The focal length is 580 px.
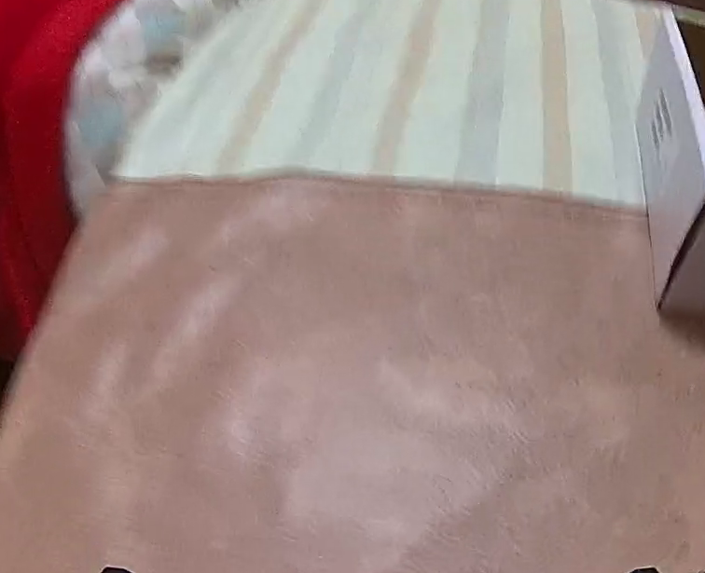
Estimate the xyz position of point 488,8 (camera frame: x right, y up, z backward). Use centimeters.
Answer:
(8.5, 18.7, -34.0)

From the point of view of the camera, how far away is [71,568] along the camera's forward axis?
0.18 metres

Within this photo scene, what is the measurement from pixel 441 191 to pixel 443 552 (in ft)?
0.51

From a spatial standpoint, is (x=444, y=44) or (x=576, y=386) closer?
(x=576, y=386)

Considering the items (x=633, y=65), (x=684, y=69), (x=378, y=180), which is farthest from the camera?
(x=633, y=65)

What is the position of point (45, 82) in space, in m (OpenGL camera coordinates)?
(-0.192, 0.139, -0.311)

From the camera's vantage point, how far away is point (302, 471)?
19.2 cm

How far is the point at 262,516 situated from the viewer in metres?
0.18

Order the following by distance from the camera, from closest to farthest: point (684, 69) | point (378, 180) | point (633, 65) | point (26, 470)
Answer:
point (684, 69) → point (26, 470) → point (378, 180) → point (633, 65)

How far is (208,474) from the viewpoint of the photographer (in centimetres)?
19.7

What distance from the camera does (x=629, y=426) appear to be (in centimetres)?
18.1

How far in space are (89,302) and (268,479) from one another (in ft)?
0.43

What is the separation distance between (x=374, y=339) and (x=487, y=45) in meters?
0.21

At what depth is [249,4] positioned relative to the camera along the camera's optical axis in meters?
0.39

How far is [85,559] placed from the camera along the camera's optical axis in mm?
185

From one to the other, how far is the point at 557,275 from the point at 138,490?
0.18 metres

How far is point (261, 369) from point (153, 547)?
8.0 cm

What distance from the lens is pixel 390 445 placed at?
0.19 m

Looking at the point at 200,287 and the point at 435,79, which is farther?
the point at 435,79

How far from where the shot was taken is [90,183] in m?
0.33

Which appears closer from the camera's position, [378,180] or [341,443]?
[341,443]

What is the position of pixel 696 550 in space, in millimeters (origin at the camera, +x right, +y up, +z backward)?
(117, -83, -152)

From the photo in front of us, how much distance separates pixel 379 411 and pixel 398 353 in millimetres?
24
